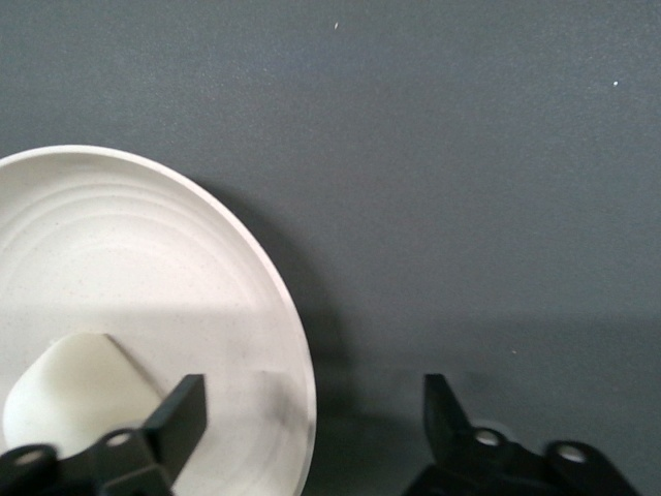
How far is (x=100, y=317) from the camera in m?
0.185

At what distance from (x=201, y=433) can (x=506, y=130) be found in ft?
0.547

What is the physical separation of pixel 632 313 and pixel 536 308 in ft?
0.119

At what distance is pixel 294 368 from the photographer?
169mm

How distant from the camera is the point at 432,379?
0.143 meters

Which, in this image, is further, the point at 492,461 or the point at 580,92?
the point at 580,92

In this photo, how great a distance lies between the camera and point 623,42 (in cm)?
15.0

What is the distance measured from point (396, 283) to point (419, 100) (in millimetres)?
76

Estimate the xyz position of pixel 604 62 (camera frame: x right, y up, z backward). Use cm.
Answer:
(10.4, 7.2, -15.1)

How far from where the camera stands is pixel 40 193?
176mm

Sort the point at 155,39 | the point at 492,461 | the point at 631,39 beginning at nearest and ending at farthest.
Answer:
the point at 492,461, the point at 631,39, the point at 155,39

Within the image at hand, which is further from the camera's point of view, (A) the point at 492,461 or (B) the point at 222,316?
(B) the point at 222,316

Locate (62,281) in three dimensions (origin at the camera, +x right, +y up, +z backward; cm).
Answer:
(-12.7, -1.5, -18.6)

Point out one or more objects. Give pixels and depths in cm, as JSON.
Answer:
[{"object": "plate", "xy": [135, 259], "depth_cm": 18.1}]

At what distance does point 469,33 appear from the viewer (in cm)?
15.7

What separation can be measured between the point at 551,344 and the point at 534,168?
0.072 metres

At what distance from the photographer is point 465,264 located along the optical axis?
0.541ft

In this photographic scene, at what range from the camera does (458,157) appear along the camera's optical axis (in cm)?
16.2
